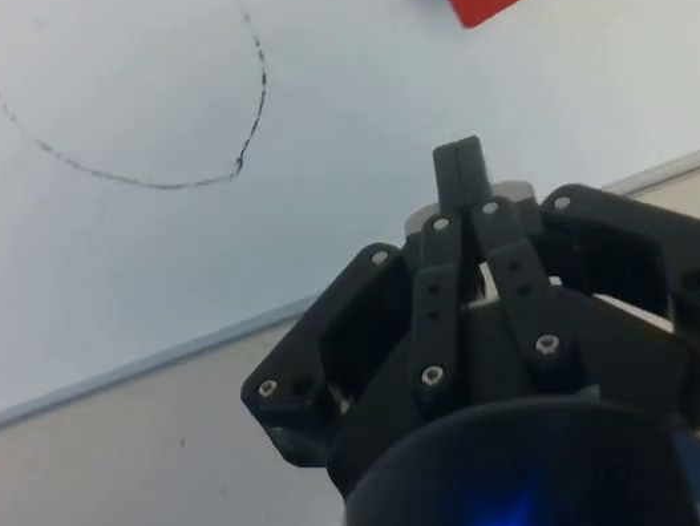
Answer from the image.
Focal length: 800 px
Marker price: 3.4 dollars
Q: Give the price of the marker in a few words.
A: 3.4 dollars
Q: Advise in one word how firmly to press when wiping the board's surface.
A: Gently
Q: Is the hand-drawn circle @ 117,80 nearer the camera than the whiteboard @ 102,291, or is it the reverse? Use a full sentence.
A: Of the hand-drawn circle @ 117,80 and the whiteboard @ 102,291, nearest the camera position is the hand-drawn circle.
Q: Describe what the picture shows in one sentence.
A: A black robot gripper is held over a white board with a broken, curved dark line drawn on it and a red object partly visible at the top edge.
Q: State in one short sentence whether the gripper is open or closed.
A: The gripper is closed.
